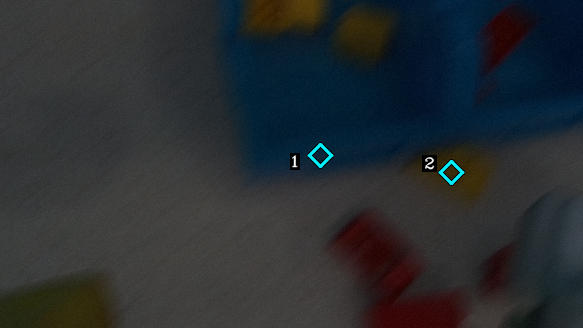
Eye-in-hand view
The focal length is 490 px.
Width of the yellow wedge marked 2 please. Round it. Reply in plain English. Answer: In reality, the yellow wedge marked 2 is 4 cm wide.
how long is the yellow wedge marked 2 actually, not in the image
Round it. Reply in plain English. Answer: Measured along its longest side, the yellow wedge marked 2 is about 5 cm.
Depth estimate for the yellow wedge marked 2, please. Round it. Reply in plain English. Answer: In camera coordinates, the yellow wedge marked 2 has a depth of 38 cm.
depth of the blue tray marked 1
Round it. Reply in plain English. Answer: The blue tray marked 1 has a depth from the camera of 33 cm.
